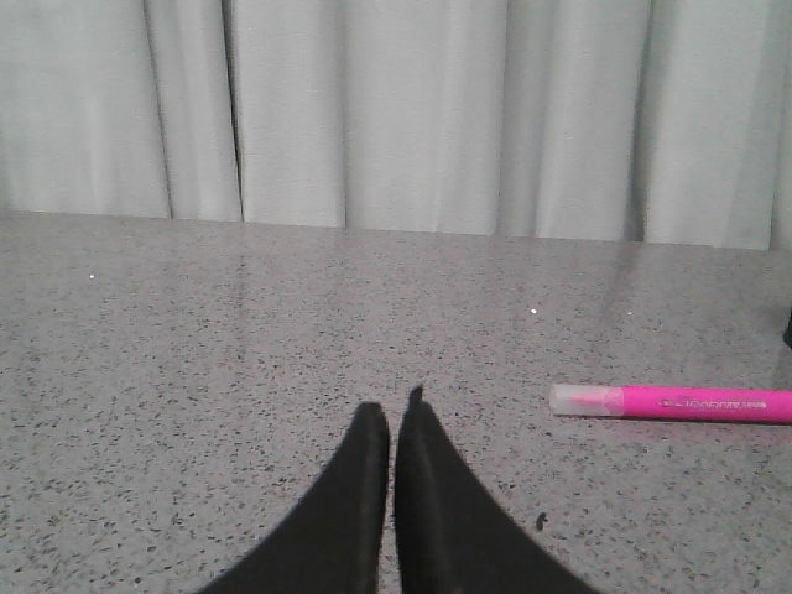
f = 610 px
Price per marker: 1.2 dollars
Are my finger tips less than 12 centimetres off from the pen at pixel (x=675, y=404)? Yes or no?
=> no
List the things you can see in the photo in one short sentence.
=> I can see a pink pen-like stick, a speckled grey surface, a pale curtain, dark gripper fingers and part of a black object at the right edge.
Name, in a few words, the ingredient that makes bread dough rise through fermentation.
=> Yeast
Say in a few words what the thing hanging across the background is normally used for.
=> Covering windows or screening off space
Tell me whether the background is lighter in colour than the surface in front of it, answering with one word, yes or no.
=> Yes
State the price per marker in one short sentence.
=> The price per marker is 1.2 dollars.
